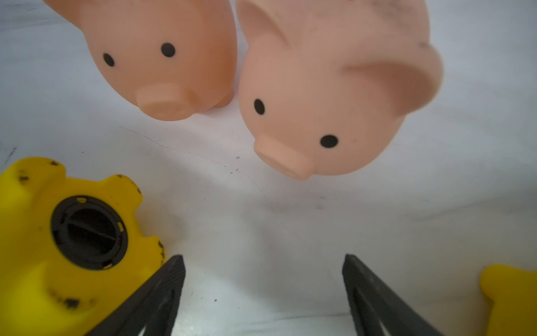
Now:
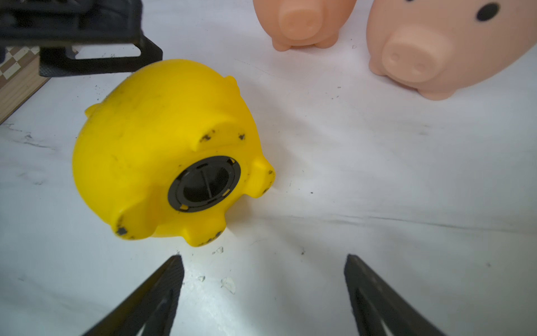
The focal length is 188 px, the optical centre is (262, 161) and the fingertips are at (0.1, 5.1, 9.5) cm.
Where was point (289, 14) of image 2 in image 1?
[148, 105]
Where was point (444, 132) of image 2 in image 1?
[338, 203]
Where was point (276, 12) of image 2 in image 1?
[134, 98]
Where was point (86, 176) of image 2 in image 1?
out of view
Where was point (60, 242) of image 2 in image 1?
out of view
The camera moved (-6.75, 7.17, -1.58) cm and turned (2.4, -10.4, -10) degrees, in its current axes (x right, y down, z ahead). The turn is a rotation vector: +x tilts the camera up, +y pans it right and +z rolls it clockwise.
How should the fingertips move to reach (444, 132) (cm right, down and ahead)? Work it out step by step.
In image 1: (338, 203)
Lens distortion: small
Corrected for the turn = (338, 203) rotated by (-2.4, 10.4, 10) degrees = (372, 233)
Parallax in y = 233 - 132 = 101 px
Pixels from centre = 233 - 161 = 72 px
Depth = (focal length * move down - pixels from centre * move ahead) / parallax = (188 * 7.17 - 72 * (-1.58)) / 101 = (1347.96 - (-113.76)) / 101 = 1461.72 / 101 = 14.5 cm
Right of the camera ≈ 14.1 cm
Down from the camera ≈ -2.0 cm
Offset = (right, down, depth) - fingertips = (14.1, -2.0, 14.5) - (0.1, 5.1, 9.5) = (14.0, -7.1, 5.0) cm
Between the fingers? no
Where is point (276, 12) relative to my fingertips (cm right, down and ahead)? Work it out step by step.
In image 1: (134, 98)
Lens distortion: small
Corrected for the turn = (134, 98) rotated by (-2.4, 10.4, 10) degrees = (191, 96)
Parallax in x = 191 - 276 = -85 px
Pixels from centre = 191 - 262 = -71 px
Depth = (focal length * move right - pixels from centre * move ahead) / parallax = (188 * (-6.75) - (-71) * (-1.58)) / (-85) = (-1269 - 112.18) / (-85) = -1381.18 / (-85) = 16.2 cm
Right of the camera ≈ 1.2 cm
Down from the camera ≈ -12.0 cm
Offset = (right, down, depth) - fingertips = (1.2, -12.0, 16.2) - (0.1, 5.1, 9.5) = (1.1, -17.1, 6.7) cm
Between the fingers? no
